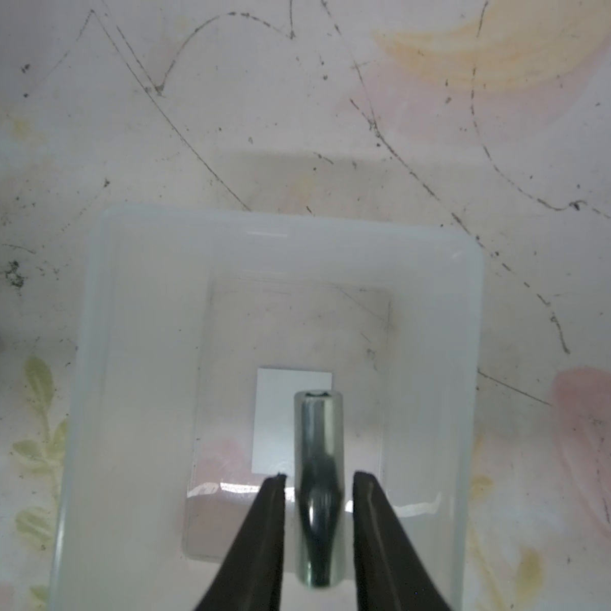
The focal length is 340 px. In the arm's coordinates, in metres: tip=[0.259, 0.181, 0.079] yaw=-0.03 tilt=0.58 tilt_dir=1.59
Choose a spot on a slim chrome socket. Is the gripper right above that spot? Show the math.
Slim chrome socket: at (318, 449)
Where the gripper would land: (317, 493)
Error right in the picture ≈ 0.001 m
Error up in the picture ≈ 0.015 m
Picture right, in the arm's axes = (cos(yaw), sin(yaw)) = (cos(-0.03), sin(-0.03)) = (1.000, -0.030)
Picture up, in the arm's axes = (-sin(yaw), cos(yaw)) = (0.030, 1.000)
Move = error right × picture right + error up × picture up = 0.001 × (1.000, -0.030) + 0.015 × (0.030, 1.000) = (0.001, 0.015) m
Target = tip + move = (0.259, 0.181) + (0.001, 0.015) = (0.260, 0.196) m
Length of the move = √(0.001² + 0.015²) = 0.015 m
Lined up (within 0.02 m)? 0.015 < 0.02, so yes
